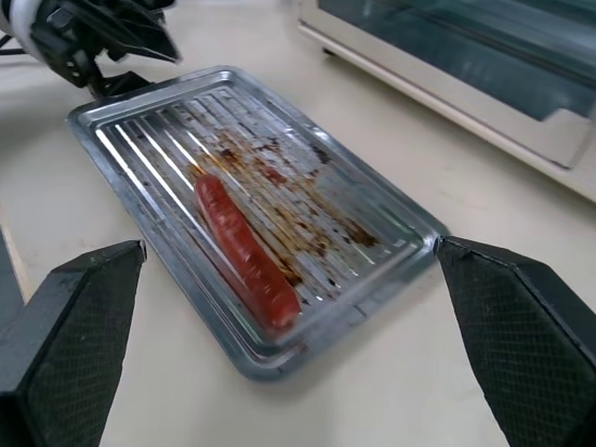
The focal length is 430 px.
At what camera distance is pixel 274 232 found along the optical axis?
252 mm

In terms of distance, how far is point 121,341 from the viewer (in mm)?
85

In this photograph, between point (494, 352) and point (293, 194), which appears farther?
point (293, 194)

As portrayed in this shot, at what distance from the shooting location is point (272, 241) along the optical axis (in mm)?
246

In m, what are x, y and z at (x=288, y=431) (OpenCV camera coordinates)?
(-0.004, 0.092, 0.190)

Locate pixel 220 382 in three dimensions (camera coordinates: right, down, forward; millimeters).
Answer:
(-38, 77, 204)

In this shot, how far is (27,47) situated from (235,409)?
0.873ft

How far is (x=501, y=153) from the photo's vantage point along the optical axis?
0.33 m

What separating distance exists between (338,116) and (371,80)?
0.07 meters

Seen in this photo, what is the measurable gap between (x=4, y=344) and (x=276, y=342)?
0.15m

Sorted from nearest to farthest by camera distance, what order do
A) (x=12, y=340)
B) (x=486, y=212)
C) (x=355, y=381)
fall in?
(x=12, y=340) → (x=355, y=381) → (x=486, y=212)

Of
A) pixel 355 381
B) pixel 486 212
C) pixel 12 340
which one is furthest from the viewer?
pixel 486 212

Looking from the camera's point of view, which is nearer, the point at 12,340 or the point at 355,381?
the point at 12,340

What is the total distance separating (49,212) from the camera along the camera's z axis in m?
0.25

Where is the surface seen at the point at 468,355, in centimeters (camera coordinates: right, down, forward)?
(3.5, 2.7, 9.1)

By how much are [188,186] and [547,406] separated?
235mm

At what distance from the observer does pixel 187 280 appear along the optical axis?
21.6 cm

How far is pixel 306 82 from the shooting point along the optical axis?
1.278ft

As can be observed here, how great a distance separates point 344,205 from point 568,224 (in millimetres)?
148

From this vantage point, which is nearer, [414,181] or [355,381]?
[355,381]

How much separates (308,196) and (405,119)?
136 mm

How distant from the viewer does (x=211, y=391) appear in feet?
0.66

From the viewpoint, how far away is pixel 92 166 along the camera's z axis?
28.3cm
